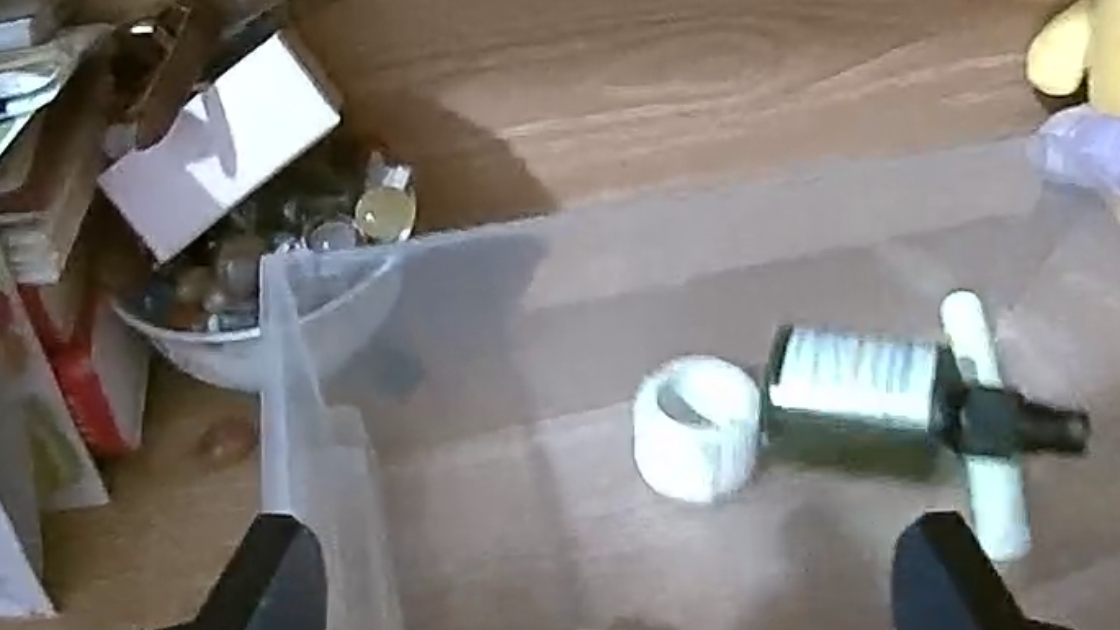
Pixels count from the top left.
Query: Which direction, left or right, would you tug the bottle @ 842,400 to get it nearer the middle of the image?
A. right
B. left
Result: B
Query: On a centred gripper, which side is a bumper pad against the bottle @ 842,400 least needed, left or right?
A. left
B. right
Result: A
